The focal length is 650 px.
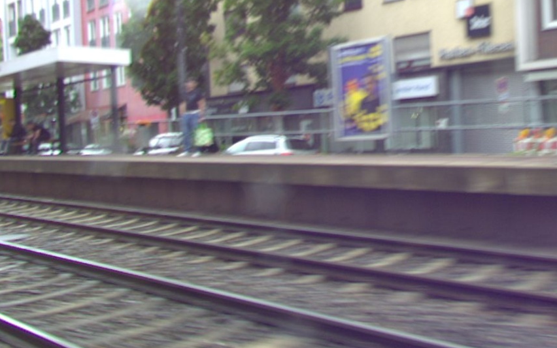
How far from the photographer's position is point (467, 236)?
29.2 feet

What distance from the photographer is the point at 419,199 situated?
9698mm

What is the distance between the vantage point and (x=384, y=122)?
12.0 meters

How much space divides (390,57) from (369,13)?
14.5m

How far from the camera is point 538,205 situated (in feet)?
26.8

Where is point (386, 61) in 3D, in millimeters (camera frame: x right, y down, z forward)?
(2003, -2025, 11820)

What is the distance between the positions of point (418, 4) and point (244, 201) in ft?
46.0

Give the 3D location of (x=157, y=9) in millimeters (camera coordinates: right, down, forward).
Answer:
(-5154, -6964, 29051)

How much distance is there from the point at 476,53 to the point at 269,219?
1321 centimetres

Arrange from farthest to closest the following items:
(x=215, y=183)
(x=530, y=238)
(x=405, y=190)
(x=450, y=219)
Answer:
(x=215, y=183)
(x=405, y=190)
(x=450, y=219)
(x=530, y=238)

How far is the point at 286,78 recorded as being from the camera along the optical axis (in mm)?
24998

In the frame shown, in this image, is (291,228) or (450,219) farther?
(291,228)

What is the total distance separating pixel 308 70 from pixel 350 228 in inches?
552

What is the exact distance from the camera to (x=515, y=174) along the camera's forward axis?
7648 millimetres

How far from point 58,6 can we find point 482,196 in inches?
1684

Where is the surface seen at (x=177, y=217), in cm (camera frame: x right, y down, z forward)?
(-174, 75, 1206)

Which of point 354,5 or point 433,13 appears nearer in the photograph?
point 433,13

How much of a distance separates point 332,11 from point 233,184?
13.2 meters

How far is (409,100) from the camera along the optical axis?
38.4 feet

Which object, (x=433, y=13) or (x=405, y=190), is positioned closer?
(x=405, y=190)

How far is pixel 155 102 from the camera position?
31.0 meters

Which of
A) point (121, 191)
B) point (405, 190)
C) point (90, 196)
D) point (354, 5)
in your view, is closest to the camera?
point (405, 190)

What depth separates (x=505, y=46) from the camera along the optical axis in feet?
68.5
